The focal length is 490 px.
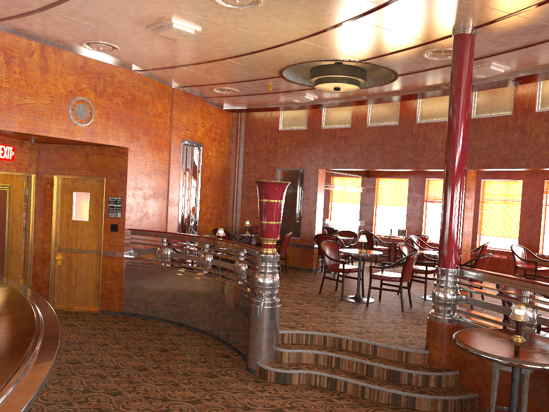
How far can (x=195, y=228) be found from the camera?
29.8ft

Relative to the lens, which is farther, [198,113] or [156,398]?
[198,113]

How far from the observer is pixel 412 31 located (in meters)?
5.02

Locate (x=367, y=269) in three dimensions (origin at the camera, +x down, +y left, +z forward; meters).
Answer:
(1.37, -1.99, 10.60)

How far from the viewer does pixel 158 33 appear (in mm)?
5319

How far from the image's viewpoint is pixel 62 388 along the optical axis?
4.51 meters

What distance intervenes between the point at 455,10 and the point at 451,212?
1857 millimetres

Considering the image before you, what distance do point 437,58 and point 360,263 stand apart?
9.91 feet

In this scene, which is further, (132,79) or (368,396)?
(132,79)

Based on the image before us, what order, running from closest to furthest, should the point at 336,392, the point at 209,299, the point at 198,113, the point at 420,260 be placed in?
the point at 336,392 → the point at 209,299 → the point at 198,113 → the point at 420,260

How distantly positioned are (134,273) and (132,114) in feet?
7.62

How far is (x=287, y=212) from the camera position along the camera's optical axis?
10.2 metres

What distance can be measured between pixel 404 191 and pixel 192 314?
6.78 m

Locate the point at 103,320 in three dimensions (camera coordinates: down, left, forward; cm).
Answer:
(160, 239, 690)

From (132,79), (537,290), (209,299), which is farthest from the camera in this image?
(132,79)

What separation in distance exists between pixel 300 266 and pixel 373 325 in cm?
421

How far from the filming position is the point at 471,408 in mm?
4526

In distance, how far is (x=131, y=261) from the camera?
286 inches

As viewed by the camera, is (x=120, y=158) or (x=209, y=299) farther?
(x=120, y=158)

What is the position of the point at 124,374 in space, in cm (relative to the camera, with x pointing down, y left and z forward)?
(169, 151, 492)

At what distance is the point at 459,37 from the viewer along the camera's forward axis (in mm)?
4851

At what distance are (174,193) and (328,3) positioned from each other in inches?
186

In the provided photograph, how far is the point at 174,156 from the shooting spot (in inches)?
326
